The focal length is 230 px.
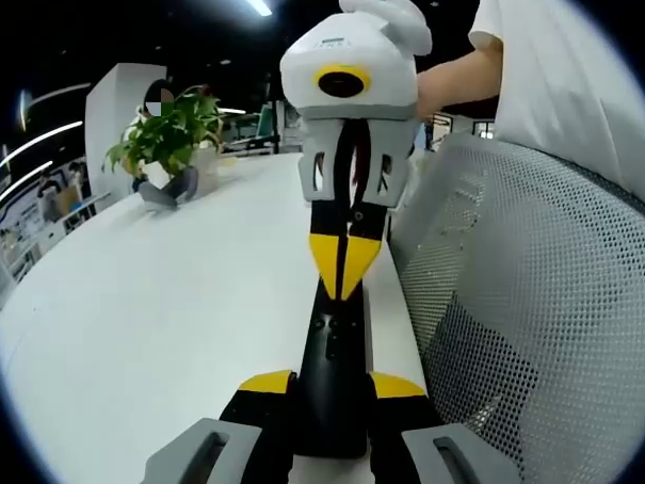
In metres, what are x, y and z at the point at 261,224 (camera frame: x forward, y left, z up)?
(0.334, 0.092, 0.027)

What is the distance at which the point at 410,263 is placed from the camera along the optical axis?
0.719 ft

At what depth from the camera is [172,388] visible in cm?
10.1

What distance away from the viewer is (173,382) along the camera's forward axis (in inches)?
4.18

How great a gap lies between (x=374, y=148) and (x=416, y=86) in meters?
0.051

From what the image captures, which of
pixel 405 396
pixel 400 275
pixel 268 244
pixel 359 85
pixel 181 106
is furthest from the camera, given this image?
pixel 181 106

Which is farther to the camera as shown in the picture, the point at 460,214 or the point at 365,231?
the point at 460,214

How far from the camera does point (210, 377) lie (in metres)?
0.115

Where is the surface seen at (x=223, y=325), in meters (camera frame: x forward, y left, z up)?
(0.158, 0.080, -0.065)

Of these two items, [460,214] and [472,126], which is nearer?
[460,214]

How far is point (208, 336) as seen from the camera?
0.481 feet

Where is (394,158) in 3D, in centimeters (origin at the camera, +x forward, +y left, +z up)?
(13.2, -4.6, 5.4)

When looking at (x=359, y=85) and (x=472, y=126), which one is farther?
(x=472, y=126)

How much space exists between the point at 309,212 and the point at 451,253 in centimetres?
24.5

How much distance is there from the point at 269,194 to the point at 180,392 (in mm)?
433

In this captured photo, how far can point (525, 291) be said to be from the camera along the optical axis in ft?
0.308

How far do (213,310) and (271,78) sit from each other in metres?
1.910

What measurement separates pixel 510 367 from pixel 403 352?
0.075m

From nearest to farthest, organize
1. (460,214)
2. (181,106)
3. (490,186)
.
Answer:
(490,186) < (460,214) < (181,106)

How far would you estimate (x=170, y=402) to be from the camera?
0.092 meters

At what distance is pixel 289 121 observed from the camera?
17.001ft

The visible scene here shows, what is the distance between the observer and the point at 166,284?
0.203 meters

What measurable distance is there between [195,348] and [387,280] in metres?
0.177
